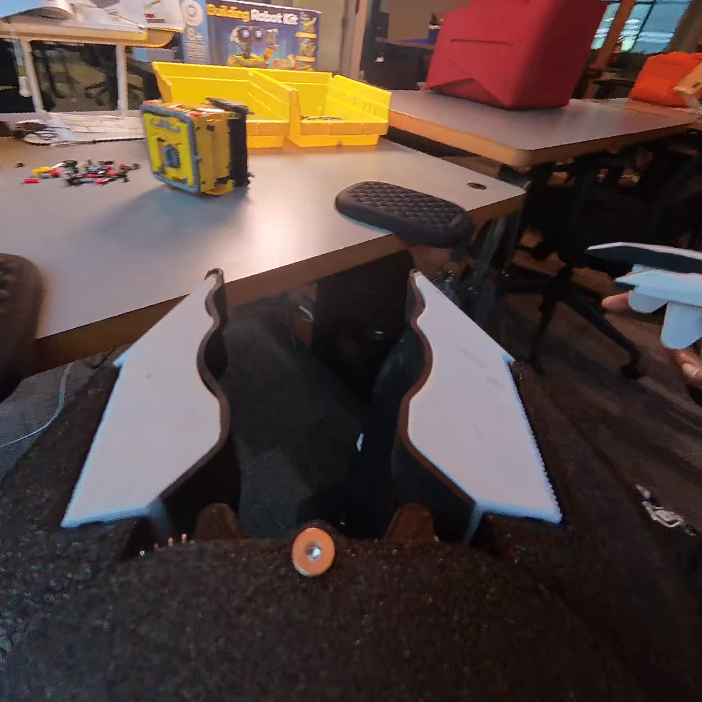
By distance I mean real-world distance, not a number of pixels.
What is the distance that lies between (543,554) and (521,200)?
736mm

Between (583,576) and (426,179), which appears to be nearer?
(583,576)

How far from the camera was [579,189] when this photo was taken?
1.135 meters

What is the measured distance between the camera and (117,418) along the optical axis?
0.075 m

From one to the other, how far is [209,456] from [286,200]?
19.64 inches

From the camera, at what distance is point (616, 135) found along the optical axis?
89.9cm

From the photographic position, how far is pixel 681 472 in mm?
1170

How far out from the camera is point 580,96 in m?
2.696

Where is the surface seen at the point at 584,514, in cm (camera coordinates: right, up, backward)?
(3.7, -2.6, -6.7)

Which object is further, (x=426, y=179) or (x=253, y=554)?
(x=426, y=179)

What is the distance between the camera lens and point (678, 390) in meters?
1.438

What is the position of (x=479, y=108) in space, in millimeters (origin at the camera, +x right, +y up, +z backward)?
(343, 671, -986)

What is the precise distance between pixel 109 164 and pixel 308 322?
83.9 cm

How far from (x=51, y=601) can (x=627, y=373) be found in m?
1.706

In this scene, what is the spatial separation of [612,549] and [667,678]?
0.57 inches

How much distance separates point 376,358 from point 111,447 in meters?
0.953

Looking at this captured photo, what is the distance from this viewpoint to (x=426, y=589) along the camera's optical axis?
0.053 m

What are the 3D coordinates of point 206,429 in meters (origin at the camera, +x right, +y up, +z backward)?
(-0.029, -0.015, -0.074)

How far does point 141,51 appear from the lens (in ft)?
5.270

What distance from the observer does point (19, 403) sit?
0.959 meters
